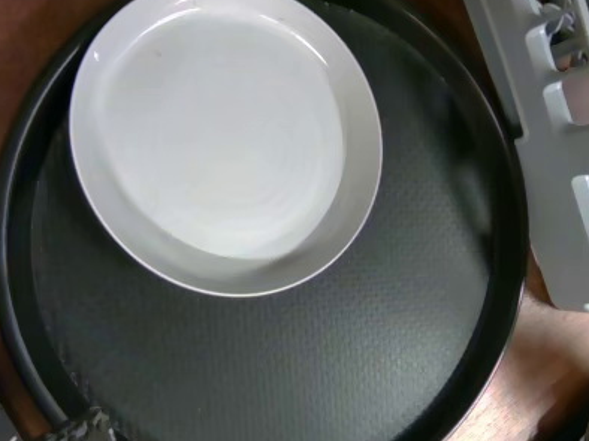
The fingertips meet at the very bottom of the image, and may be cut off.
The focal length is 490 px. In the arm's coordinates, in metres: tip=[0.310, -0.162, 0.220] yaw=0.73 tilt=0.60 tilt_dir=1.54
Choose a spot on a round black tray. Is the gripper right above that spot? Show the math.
Round black tray: at (284, 395)
Where the gripper would land: (195, 300)
Offset right in the picture: about 0.058 m
Offset up in the picture: about -0.068 m
Picture right, in the arm's axes = (cos(yaw), sin(yaw)) = (cos(0.73), sin(0.73)) = (0.745, 0.667)
Picture up, in the arm's axes = (-sin(yaw), cos(yaw)) = (-0.667, 0.745)
Move = offset right * picture right + offset up * picture up = 0.058 * (0.745, 0.667) + (-0.068) * (-0.667, 0.745) = (0.089, -0.012) m
New position = tip + move = (0.310, -0.162) + (0.089, -0.012) = (0.399, -0.174) m
Length of the move = sqrt(0.089^2 + (-0.012)^2) = 0.090 m
Lined up (within 0.02 m)? 0.090 >= 0.02, so no
